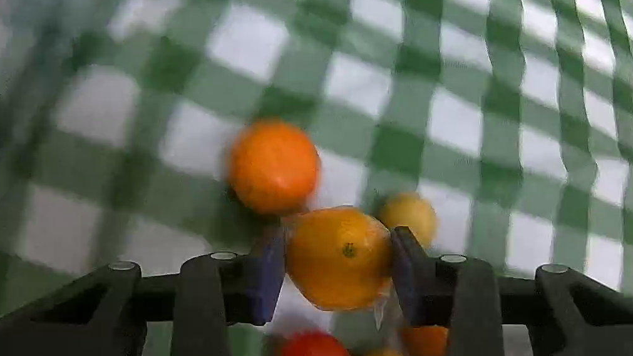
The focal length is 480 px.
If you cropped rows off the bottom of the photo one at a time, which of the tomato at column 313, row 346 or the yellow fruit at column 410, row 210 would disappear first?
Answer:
the tomato
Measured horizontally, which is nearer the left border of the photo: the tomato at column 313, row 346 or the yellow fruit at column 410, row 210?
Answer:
the tomato
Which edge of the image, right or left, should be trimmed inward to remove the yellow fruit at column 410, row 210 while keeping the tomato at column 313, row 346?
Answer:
right
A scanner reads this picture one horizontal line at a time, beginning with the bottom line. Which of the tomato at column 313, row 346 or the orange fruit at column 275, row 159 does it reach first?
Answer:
the tomato
